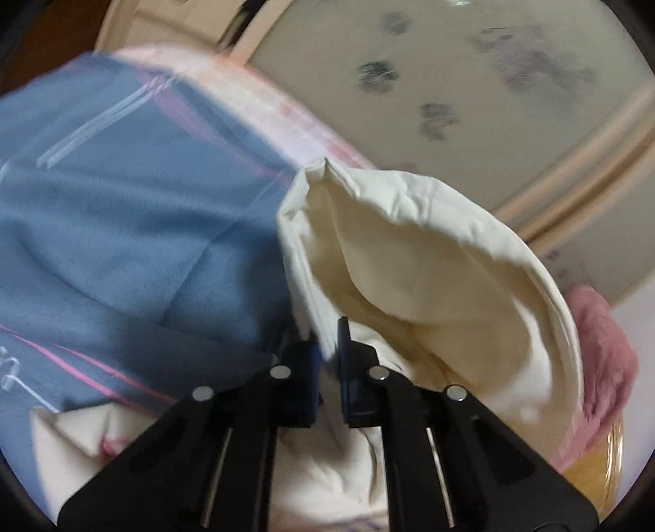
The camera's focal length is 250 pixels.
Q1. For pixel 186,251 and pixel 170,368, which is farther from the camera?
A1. Pixel 186,251

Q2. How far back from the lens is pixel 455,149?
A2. 50.1 centimeters

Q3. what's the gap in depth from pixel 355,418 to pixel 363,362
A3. 2.0 centimeters

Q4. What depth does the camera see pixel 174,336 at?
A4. 13.0 centimeters

